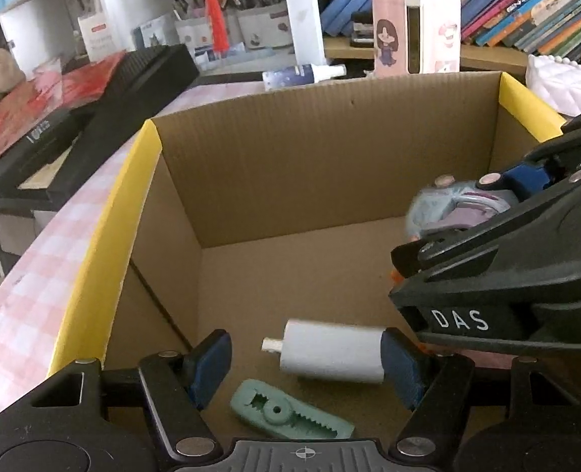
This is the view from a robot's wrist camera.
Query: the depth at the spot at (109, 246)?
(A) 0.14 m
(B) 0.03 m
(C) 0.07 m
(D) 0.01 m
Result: A
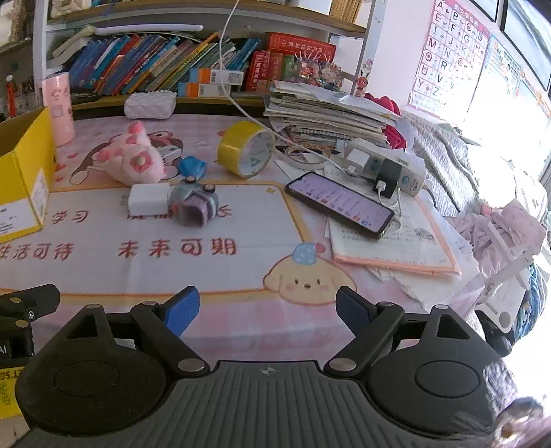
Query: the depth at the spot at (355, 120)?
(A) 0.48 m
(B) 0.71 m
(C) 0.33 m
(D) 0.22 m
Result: A
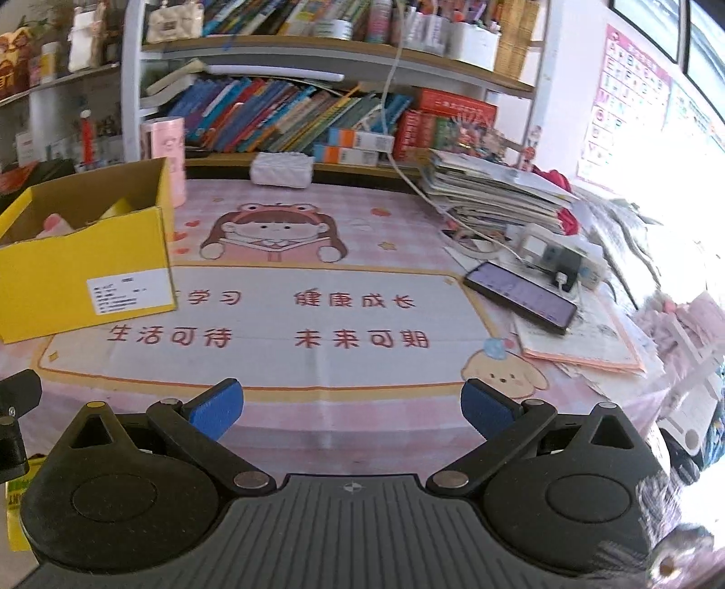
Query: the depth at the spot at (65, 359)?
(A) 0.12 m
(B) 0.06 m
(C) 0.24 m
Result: C
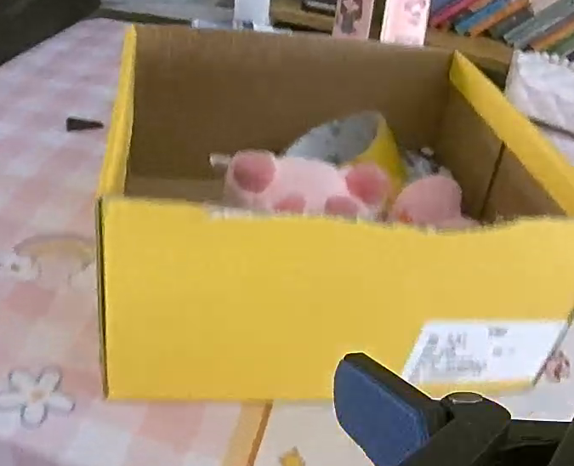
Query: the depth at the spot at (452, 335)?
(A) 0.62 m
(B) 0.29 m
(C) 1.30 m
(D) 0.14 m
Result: B
